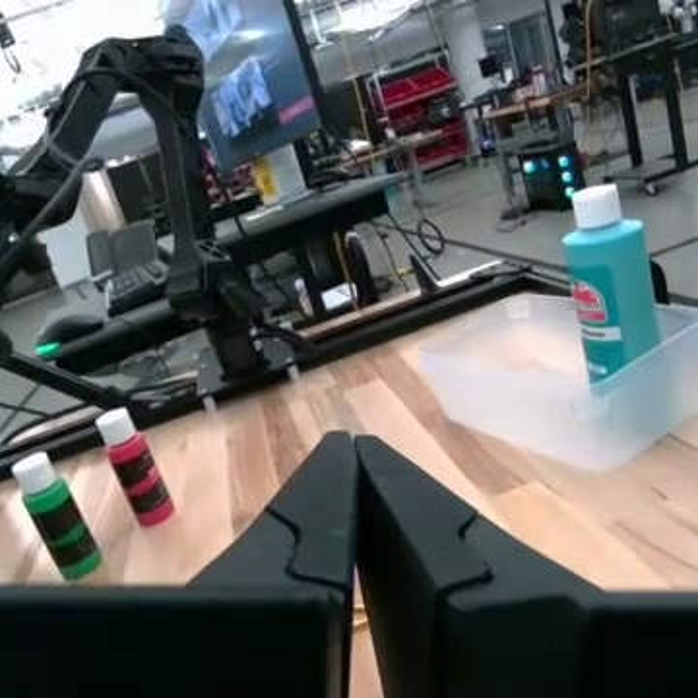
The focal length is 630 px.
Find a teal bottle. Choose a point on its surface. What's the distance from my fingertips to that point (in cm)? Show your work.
Where the fingertips would meet: at (354, 458), depth ≈ 10.9 cm
Teal bottle: at (607, 251), depth ≈ 39.2 cm
Forward = object depth − fingertip depth = 39.2 − 10.9 = 28.3 cm
Right of the fingertips ≈ 18.7 cm
Down from the fingertips ≈ -8.2 cm
Distance = √(forward² + right² + down²) = √(28.3² + 18.7² + (-8.2)²) = 34.9 cm
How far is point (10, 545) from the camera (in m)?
0.586
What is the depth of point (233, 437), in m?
0.653
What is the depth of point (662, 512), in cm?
35.2
